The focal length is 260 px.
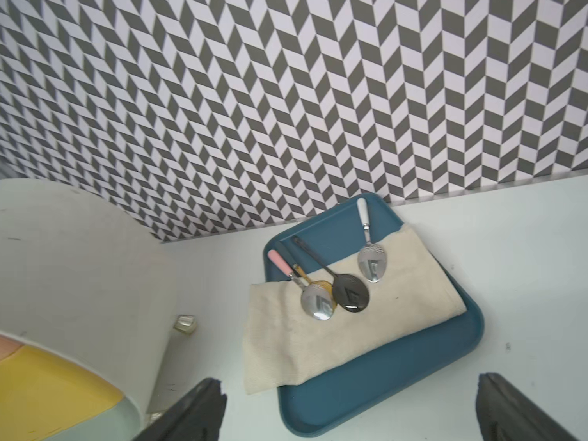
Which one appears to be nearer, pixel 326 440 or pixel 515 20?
pixel 326 440

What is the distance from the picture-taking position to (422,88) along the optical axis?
33.7 centimetres

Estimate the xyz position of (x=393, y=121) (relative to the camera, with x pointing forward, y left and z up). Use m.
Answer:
(0.373, -0.149, 0.134)

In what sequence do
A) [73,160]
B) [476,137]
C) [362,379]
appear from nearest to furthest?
[362,379], [476,137], [73,160]

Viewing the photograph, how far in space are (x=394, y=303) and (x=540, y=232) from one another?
19.9 cm

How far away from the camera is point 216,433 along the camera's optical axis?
0.088 m

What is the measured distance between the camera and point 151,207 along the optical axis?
0.633 m

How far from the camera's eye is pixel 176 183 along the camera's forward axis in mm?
564

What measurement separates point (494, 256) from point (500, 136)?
17.1cm

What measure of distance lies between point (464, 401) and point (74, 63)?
65.4cm

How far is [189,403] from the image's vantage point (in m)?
0.080

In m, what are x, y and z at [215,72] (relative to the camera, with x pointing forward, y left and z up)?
(0.405, 0.108, 0.197)

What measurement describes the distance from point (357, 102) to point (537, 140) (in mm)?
255

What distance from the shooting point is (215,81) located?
413 millimetres

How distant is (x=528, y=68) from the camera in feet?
0.948

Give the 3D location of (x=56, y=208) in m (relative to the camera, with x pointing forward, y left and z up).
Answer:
(0.262, 0.205, 0.009)

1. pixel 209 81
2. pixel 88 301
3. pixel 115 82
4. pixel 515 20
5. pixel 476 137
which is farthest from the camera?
pixel 115 82

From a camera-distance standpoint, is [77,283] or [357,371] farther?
[357,371]

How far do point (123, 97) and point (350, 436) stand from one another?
0.547 metres

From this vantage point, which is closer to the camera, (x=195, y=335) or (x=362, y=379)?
(x=362, y=379)

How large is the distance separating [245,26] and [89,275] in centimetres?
31.6

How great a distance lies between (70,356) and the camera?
0.191 meters

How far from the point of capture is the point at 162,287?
305 millimetres
